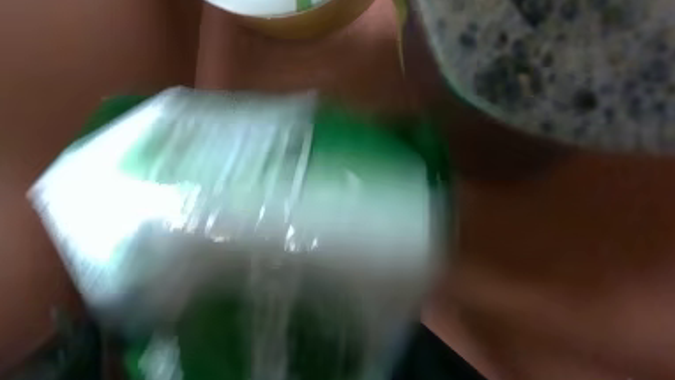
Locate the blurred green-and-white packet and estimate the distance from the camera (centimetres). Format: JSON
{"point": [251, 248], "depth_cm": 7.4}
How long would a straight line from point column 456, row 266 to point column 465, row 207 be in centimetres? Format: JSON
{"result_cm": 1.4}
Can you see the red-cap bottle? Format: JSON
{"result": false}
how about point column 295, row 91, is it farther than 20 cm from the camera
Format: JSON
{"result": false}
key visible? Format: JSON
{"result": false}
